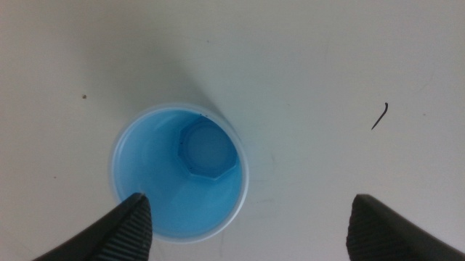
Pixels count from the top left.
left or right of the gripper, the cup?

Left, as far as I can tell.

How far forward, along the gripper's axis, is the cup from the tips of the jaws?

About 11.1 cm, forward only.

